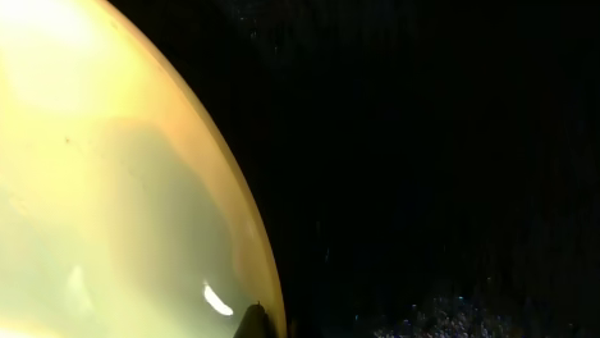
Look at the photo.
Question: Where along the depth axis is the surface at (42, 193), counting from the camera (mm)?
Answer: 96 mm

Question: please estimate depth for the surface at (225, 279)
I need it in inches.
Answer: 3.7 in

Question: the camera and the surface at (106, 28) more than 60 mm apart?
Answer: yes

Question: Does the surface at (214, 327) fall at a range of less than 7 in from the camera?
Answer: yes

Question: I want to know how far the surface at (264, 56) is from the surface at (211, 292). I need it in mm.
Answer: 55 mm

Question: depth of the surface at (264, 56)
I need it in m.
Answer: 0.091 m

